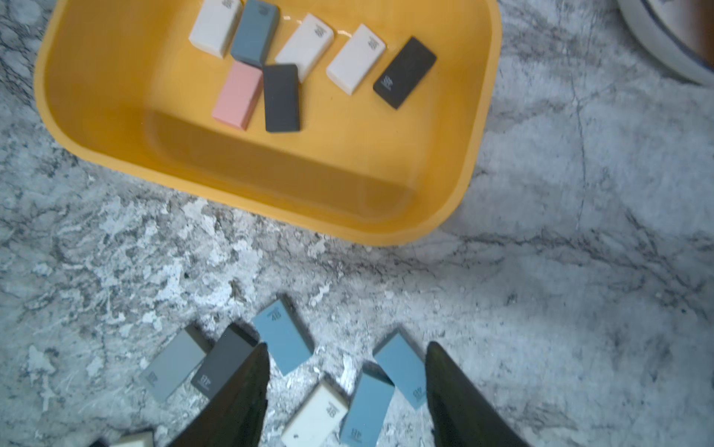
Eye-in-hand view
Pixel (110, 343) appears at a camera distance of 18.9 centimetres.
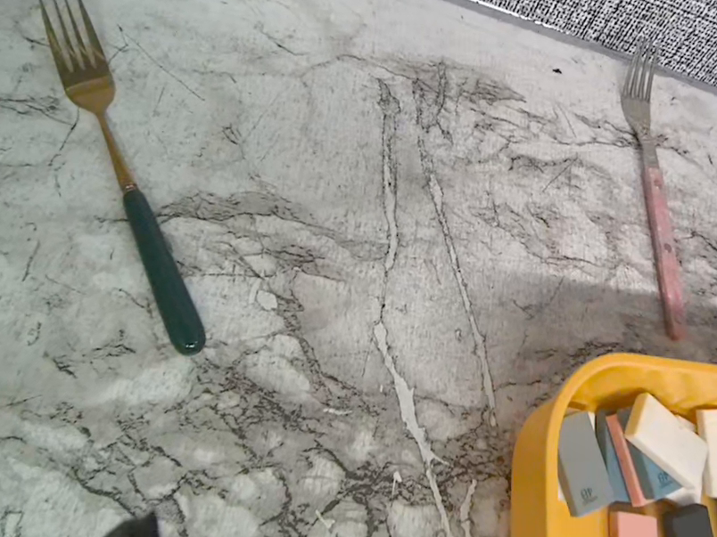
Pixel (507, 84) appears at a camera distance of 39.9 centimetres.
